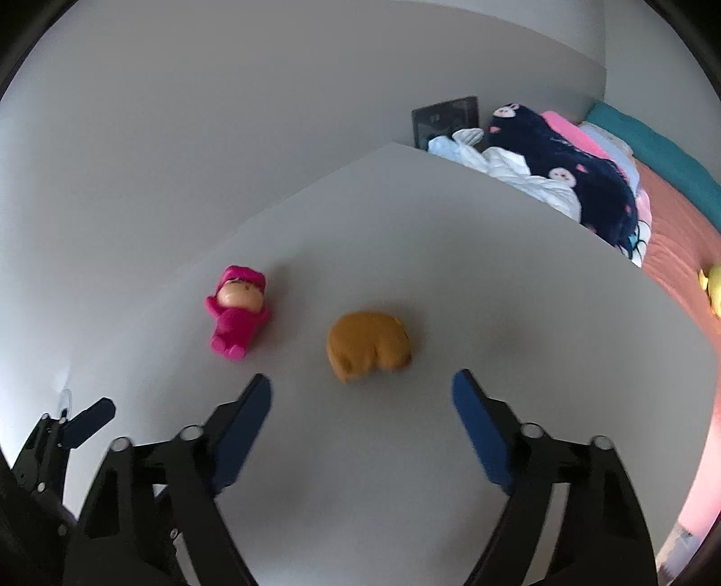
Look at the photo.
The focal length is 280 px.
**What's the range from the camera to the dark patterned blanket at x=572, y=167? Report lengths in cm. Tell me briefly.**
29.3 cm from the camera.

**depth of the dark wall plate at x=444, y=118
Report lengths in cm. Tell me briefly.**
Roughly 35.5 cm from the viewpoint.

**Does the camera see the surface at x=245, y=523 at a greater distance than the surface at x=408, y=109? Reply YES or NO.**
NO

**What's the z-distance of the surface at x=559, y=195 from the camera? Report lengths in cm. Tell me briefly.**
Close to 26.9 cm.

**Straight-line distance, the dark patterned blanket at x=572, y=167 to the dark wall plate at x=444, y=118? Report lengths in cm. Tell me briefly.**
About 22.0 cm apart.

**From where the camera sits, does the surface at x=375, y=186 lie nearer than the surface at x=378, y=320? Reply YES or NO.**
NO

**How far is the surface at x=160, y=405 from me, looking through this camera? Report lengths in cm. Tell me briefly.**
16.8 cm or so.

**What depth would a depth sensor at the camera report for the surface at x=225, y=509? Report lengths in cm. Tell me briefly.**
Looks like 12.0 cm.

